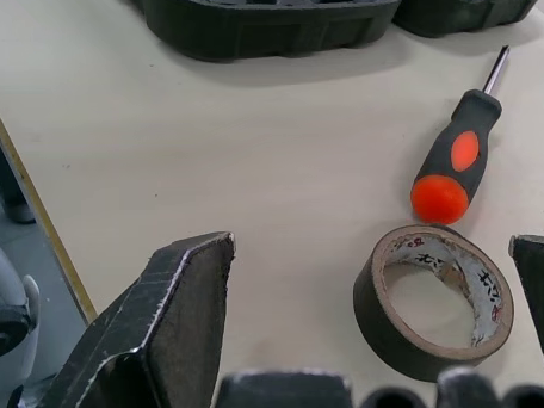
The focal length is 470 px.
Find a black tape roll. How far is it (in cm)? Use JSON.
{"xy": [432, 248], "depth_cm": 16.7}
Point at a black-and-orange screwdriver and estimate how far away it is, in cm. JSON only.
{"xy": [447, 180], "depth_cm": 17.8}
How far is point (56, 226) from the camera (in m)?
0.139
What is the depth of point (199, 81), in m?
0.198
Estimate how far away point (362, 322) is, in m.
0.148
